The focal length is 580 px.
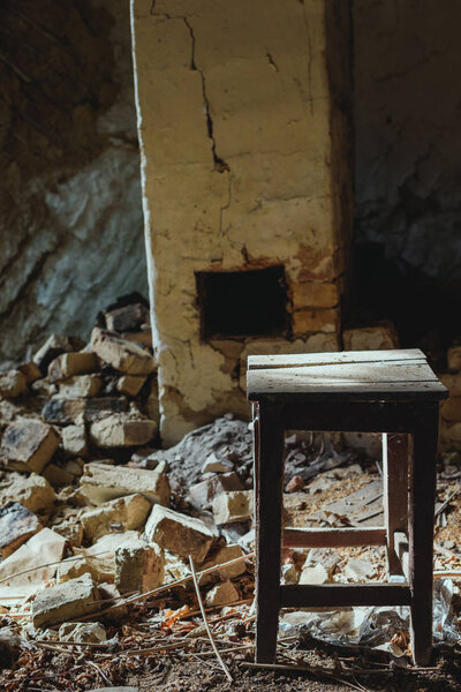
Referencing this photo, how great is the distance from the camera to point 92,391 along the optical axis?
13.2 ft

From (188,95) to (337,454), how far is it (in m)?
2.36

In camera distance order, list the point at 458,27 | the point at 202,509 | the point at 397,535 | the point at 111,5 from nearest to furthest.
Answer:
1. the point at 397,535
2. the point at 202,509
3. the point at 458,27
4. the point at 111,5

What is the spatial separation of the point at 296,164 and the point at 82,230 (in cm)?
369

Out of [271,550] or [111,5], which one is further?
[111,5]

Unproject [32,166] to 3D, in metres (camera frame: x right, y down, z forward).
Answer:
(-2.18, -1.97, 6.36)

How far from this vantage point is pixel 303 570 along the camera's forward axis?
2379mm

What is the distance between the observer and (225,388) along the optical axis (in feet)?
12.2

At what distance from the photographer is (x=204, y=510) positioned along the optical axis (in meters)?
3.08

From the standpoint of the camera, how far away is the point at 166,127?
3580 millimetres

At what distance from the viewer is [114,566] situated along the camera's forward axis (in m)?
2.52

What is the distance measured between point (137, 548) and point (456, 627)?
3.88ft

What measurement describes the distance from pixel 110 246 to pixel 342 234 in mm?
3307

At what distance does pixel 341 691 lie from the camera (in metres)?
1.70

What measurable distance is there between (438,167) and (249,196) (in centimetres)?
296

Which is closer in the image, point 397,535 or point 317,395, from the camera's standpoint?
point 317,395

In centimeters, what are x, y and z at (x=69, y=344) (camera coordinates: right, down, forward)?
(-128, -1, 460)

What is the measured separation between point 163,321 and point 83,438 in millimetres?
915

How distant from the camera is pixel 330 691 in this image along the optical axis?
1698 millimetres

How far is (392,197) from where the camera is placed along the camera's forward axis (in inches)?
232

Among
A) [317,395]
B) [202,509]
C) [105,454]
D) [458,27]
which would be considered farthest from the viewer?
[458,27]

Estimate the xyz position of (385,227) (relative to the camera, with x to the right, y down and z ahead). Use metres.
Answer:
(1.59, -1.21, 5.93)
